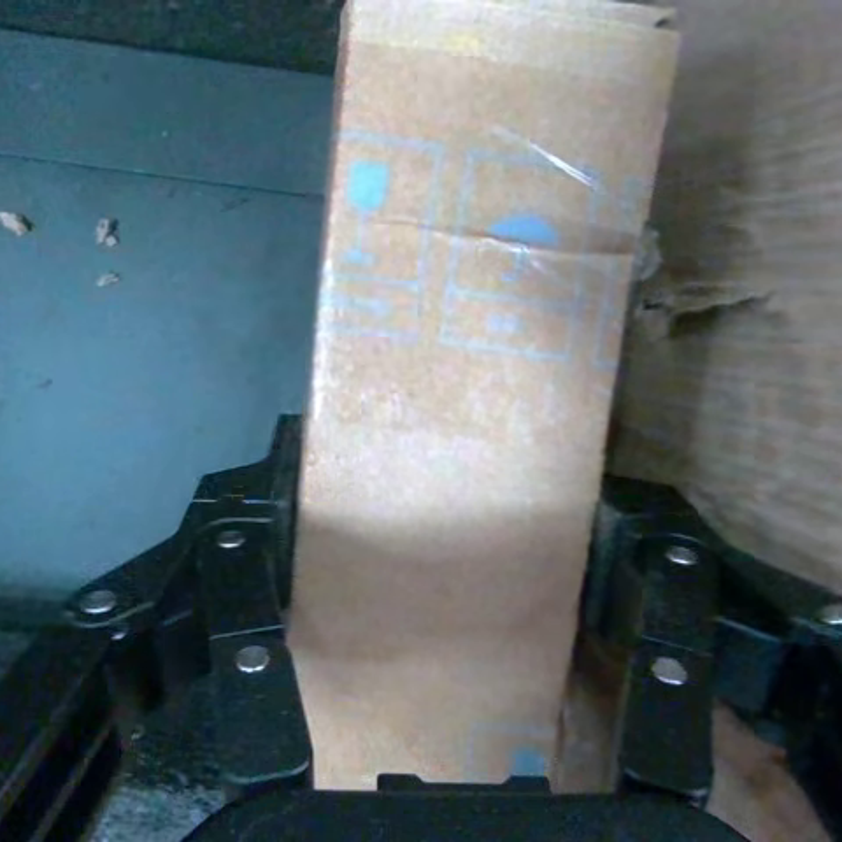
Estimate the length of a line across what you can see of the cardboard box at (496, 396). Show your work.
True span ≈ 4.8 cm
Opposite edges: (314, 380), (609, 406)
Span in pixels = √((609 − 314)² + (406 − 380)²) = 296 px
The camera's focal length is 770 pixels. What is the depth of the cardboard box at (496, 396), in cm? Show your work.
Distance from the camera = focal length × true span ÷ span in pixels = 770 × 4.8 ÷ 296 = 12.5 cm
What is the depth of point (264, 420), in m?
0.296
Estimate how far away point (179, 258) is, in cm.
28.1
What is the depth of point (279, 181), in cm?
26.1
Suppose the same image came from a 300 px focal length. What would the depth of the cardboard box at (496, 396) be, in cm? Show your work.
Distance from the camera = focal length × true span ÷ span in pixels = 300 × 4.8 ÷ 296 = 4.9 cm
